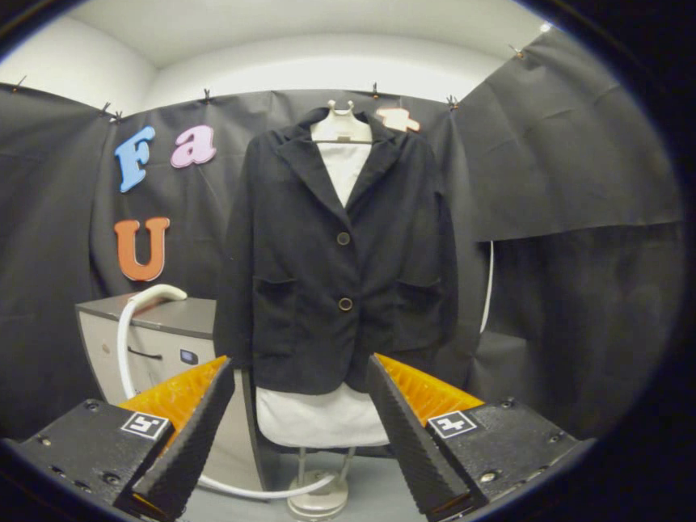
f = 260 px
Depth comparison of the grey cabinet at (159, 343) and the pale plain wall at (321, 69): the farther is the pale plain wall.
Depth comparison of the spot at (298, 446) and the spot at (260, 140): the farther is the spot at (260, 140).
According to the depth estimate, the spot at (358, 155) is 48.7 cm from the camera.
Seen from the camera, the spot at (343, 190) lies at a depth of 48.2 cm.
